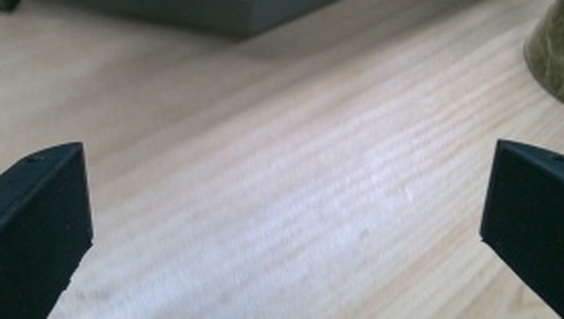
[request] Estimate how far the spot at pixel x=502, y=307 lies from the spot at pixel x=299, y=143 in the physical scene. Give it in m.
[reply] 0.09 m.
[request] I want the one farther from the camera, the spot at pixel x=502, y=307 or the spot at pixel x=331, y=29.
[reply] The spot at pixel x=331, y=29.
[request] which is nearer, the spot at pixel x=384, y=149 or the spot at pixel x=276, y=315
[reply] The spot at pixel x=276, y=315.
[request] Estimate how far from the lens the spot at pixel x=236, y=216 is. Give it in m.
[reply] 0.16 m.
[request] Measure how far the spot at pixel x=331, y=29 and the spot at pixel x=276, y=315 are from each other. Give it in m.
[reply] 0.13 m.
